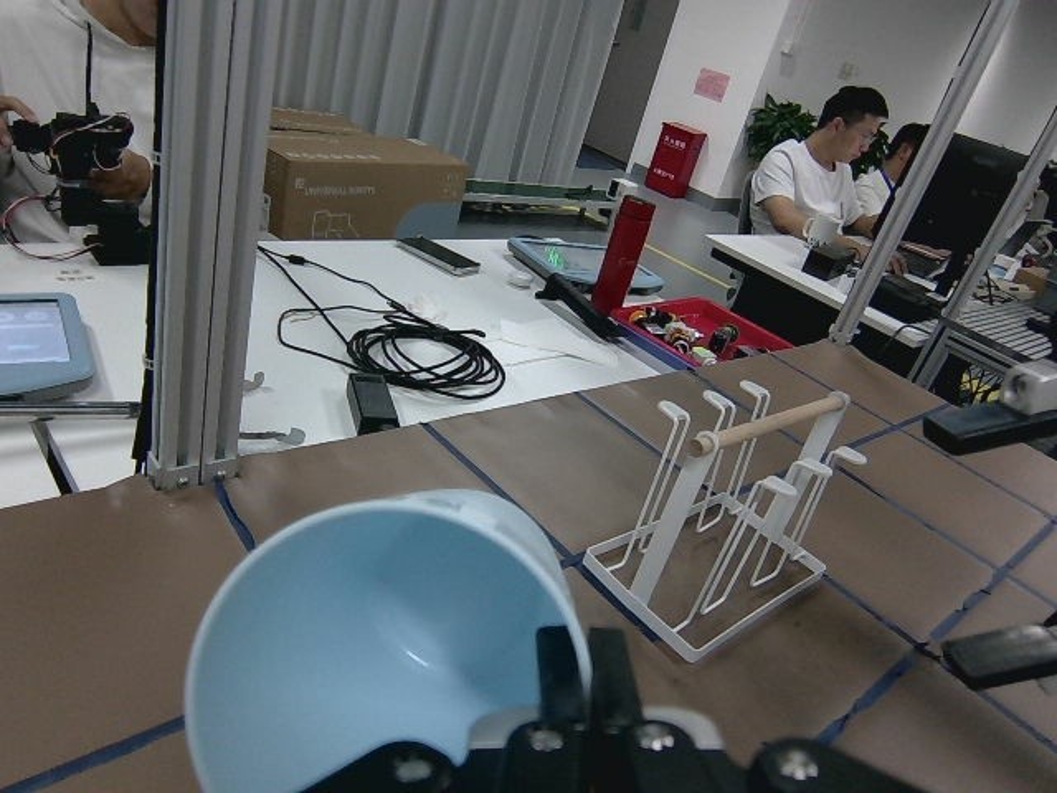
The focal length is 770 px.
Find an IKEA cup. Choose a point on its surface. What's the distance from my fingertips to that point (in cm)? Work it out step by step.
Where the fingertips would meet: pixel (592, 674), depth: about 16.0 cm
IKEA cup: pixel (380, 623), depth: about 20.7 cm
Ahead = object depth - fingertip depth = 20.7 - 16.0 = 4.7 cm
Right of the fingertips: about -5.3 cm
Down from the fingertips: about 0.3 cm
Distance = sqrt(ahead^2 + right^2 + down^2) = sqrt(4.7^2 + (-5.3)^2 + 0.3^2) = 7.1 cm
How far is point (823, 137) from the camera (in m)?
2.637
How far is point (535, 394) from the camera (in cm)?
111.9
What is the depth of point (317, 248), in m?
1.389
